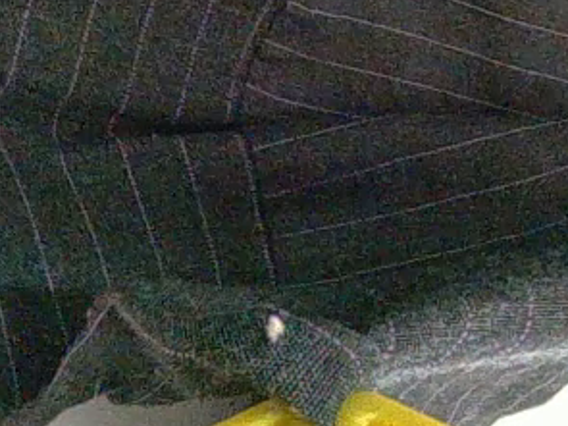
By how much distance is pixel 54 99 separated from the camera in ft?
0.51

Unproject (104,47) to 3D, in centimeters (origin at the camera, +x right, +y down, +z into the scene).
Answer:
(-3.6, -3.3, 15.2)

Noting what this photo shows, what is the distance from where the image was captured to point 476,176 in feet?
0.59

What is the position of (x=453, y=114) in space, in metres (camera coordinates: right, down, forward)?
(0.042, -0.024, 0.183)

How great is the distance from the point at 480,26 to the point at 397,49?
0.02m

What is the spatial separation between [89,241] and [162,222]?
0.051 feet

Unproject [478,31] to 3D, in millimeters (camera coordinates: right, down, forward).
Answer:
(47, -43, 176)

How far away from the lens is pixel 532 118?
188 mm

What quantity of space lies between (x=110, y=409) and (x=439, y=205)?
94mm

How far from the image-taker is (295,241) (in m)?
0.17

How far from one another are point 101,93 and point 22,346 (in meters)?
0.05

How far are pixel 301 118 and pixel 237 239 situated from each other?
0.103 ft

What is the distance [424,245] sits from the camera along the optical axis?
0.18m

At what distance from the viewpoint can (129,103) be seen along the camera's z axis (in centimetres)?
15.9

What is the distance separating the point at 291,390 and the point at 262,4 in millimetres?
94

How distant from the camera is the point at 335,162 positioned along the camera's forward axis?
0.17 m

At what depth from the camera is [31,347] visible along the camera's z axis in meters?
0.16

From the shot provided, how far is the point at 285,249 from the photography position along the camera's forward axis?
171 mm
